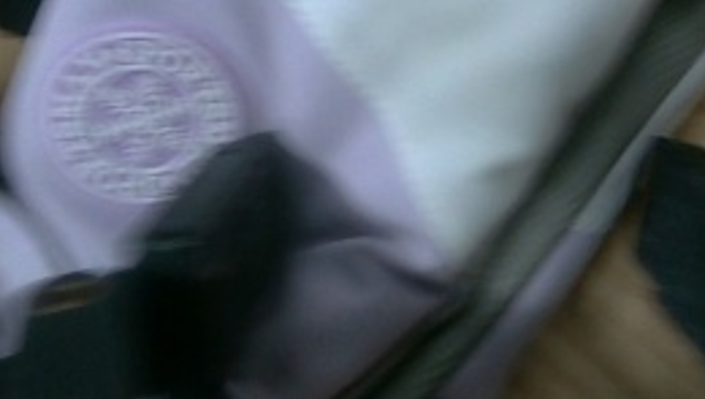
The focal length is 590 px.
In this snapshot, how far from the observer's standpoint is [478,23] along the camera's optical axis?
88mm

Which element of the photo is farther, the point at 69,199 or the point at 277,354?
the point at 69,199

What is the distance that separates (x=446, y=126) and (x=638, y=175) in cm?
3.3

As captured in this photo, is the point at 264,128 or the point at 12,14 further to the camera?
the point at 12,14

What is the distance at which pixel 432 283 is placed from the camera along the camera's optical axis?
0.084 metres

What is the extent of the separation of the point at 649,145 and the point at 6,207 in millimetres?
112

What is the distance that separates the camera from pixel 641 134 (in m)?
0.098

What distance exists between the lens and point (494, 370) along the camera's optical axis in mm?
99

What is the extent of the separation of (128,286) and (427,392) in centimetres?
4.6

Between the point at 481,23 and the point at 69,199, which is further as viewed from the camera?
the point at 69,199

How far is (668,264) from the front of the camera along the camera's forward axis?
0.080 meters

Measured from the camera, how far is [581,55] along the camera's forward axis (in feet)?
0.286

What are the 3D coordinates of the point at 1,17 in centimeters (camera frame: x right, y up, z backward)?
(-9.6, 5.0, -16.5)

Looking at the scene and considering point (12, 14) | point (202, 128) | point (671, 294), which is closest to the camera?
point (671, 294)

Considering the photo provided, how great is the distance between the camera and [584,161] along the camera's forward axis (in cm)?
9.7

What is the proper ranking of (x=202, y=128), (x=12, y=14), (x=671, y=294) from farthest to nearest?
(x=12, y=14) > (x=202, y=128) > (x=671, y=294)

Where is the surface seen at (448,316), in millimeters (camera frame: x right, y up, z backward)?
(16, -18, -94)

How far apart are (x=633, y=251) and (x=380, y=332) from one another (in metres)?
0.051

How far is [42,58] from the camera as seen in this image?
0.362ft

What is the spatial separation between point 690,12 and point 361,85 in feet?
0.197

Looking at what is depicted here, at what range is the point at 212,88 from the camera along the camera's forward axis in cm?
10.4

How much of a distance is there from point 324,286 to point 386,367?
14 millimetres

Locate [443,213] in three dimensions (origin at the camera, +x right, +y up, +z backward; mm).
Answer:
(14, -2, -90)
